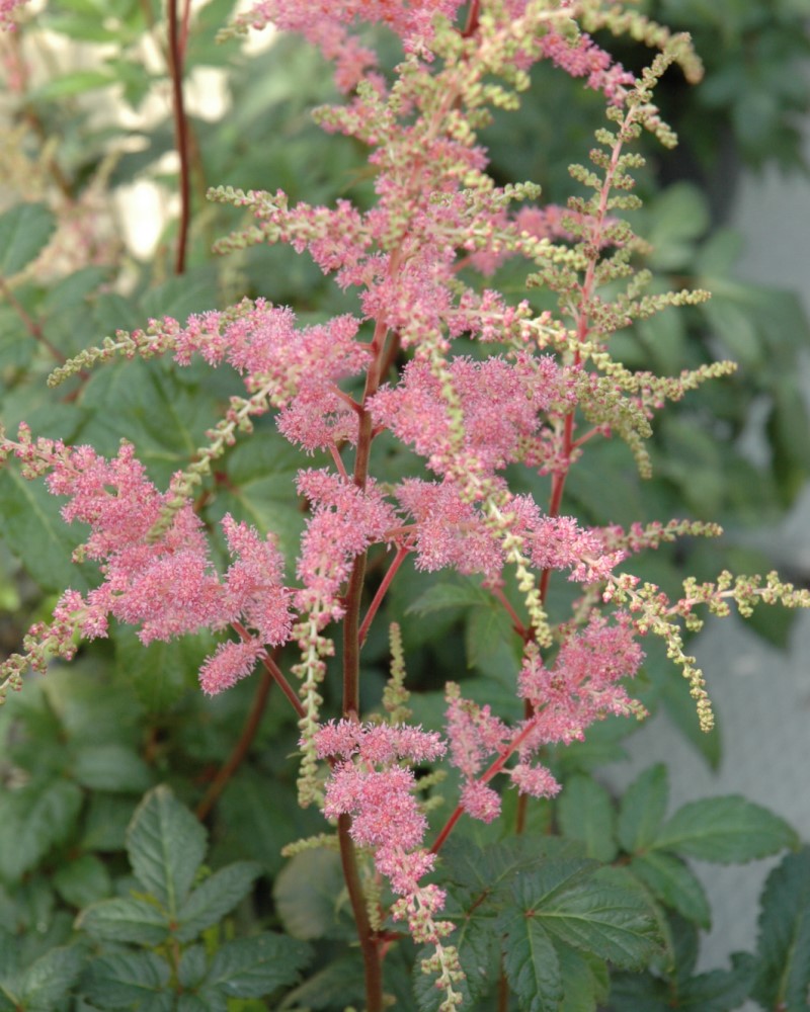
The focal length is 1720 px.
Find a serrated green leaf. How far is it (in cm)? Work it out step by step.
Position in the image: (589, 911)
Opposite edges: (519, 877), (658, 944)
Span in pixels = √((658 - 519)² + (944 - 877)²) = 154 px
Physical span ≈ 5.1 cm
Distance = focal length · physical span / span in pixels = 1720 · 5.1 / 154 = 57.0 cm
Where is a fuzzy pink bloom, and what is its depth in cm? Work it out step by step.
Position in the image: (160, 563)
Opposite edges: (16, 447), (275, 644)
Span in pixels = √((275 - 16)² + (644 - 447)²) = 325 px
Physical span ≈ 10.1 cm
Distance = focal length · physical span / span in pixels = 1720 · 10.1 / 325 = 53.5 cm
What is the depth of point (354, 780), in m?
0.529
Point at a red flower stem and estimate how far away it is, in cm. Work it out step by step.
Position in the image: (484, 779)
Opposite edges: (430, 852), (531, 724)
Span in pixels = √((531 - 430)² + (852 - 724)²) = 163 px
Physical span ≈ 5.5 cm
Distance = focal length · physical span / span in pixels = 1720 · 5.5 / 163 = 58.0 cm
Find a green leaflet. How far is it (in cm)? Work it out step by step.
Position in the image: (725, 831)
Opposite edges: (660, 831), (795, 832)
Span in pixels = √((795 - 660)² + (832 - 831)²) = 135 px
Physical span ≈ 5.6 cm
Distance = focal length · physical span / span in pixels = 1720 · 5.6 / 135 = 71.3 cm
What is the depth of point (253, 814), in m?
0.844
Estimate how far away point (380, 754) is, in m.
0.540
